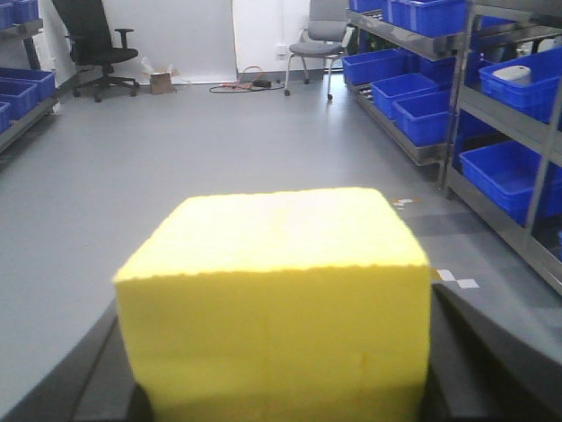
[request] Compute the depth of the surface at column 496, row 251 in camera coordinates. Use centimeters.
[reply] ~178.1cm
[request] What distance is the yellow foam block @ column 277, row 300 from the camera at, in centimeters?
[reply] ~7.6cm
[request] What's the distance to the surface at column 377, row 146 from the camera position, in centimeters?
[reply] ~288.5cm
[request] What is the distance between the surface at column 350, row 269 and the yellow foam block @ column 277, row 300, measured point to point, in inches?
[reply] ~0.5in
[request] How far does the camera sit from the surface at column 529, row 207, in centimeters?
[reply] ~159.6cm
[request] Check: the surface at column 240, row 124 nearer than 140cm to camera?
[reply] no
